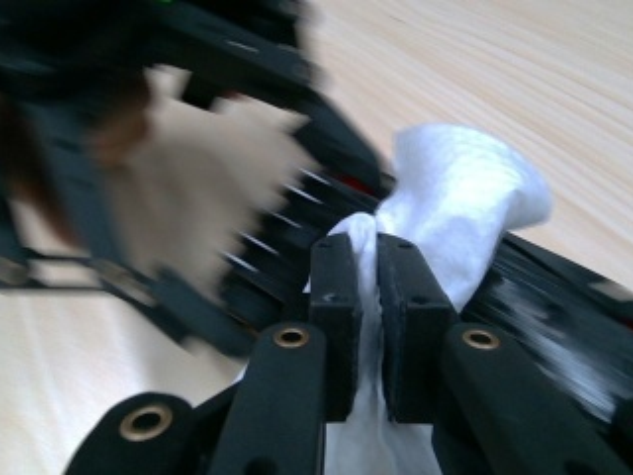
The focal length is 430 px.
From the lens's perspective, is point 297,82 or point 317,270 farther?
point 297,82

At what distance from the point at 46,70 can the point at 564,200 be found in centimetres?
19.1

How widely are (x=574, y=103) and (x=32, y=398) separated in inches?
10.78

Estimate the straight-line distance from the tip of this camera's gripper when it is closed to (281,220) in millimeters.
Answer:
25

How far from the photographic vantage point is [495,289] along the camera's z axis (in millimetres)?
111

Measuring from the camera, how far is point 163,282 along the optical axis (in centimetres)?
11.5

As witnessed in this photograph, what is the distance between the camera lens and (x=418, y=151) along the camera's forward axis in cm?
9.7

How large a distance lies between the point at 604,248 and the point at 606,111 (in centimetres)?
9.5

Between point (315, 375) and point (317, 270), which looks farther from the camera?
point (317, 270)

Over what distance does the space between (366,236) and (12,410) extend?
131mm

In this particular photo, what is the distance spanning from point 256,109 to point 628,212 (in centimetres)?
18.3

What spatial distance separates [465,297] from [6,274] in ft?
0.352

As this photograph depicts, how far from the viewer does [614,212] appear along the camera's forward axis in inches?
6.93

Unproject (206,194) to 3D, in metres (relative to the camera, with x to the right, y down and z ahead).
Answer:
(-0.050, -0.020, 0.198)

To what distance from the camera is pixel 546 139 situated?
0.208 metres

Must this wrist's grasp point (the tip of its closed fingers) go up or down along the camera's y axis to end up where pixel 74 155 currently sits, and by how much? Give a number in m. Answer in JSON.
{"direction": "up", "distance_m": 0.028}

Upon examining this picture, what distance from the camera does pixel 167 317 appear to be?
118mm

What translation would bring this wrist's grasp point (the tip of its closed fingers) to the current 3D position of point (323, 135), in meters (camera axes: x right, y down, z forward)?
(-0.007, -0.041, 0.035)

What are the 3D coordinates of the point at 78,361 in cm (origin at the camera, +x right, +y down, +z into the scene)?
(-8.3, 4.3, 14.9)

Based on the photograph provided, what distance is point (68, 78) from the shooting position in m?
0.114

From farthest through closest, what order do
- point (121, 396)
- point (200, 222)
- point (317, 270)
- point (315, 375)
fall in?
point (200, 222), point (121, 396), point (317, 270), point (315, 375)

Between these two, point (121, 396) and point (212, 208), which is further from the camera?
point (212, 208)

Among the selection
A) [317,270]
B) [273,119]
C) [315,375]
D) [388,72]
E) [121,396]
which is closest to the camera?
[315,375]

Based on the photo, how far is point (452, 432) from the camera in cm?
6.3

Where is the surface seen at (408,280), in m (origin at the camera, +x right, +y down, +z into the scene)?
(0.016, 0.007, 0.076)

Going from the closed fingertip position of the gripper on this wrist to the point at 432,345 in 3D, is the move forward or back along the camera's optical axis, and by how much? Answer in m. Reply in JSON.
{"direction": "back", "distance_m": 0.042}

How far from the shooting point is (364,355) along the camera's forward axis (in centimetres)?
8.3
